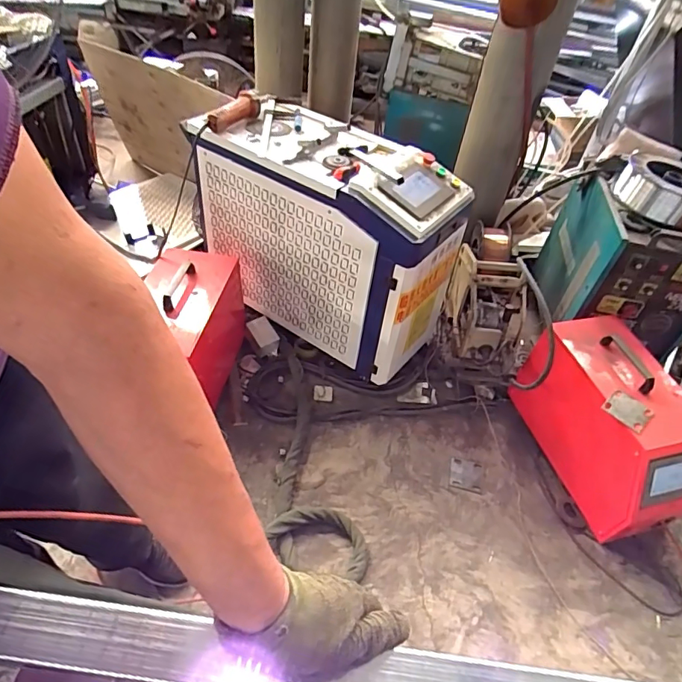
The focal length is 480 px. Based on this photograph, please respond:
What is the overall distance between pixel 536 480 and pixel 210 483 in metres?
1.454

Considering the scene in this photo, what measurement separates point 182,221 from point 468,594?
1829mm

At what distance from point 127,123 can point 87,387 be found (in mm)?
2517

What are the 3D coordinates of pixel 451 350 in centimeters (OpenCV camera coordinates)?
(39.8, 3.4, 174.7)

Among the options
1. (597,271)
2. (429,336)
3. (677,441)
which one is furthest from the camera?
(429,336)

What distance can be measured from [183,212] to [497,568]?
74.04 inches

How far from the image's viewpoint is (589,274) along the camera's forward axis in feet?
5.318

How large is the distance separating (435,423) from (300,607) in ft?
4.362

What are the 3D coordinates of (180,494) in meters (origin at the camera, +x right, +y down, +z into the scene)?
(-0.108, 0.103, 0.320)

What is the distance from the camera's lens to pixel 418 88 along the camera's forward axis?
2129 millimetres

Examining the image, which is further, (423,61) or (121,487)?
(423,61)

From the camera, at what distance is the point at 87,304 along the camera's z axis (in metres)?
0.267

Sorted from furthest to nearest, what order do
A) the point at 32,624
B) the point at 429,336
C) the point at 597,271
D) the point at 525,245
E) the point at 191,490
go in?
1. the point at 525,245
2. the point at 429,336
3. the point at 597,271
4. the point at 32,624
5. the point at 191,490

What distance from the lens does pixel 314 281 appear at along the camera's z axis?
1564mm

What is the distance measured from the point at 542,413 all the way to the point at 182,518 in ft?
4.816

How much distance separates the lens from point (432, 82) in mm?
2109

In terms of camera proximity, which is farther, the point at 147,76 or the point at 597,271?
the point at 147,76

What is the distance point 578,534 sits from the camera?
1412 mm

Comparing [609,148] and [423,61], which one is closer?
[423,61]

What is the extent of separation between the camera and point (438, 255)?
57.37 inches

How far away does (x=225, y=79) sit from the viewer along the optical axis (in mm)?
2555

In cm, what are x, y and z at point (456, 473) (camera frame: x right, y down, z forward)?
(36.4, 41.9, 152.7)

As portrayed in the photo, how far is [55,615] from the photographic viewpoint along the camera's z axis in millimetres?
392
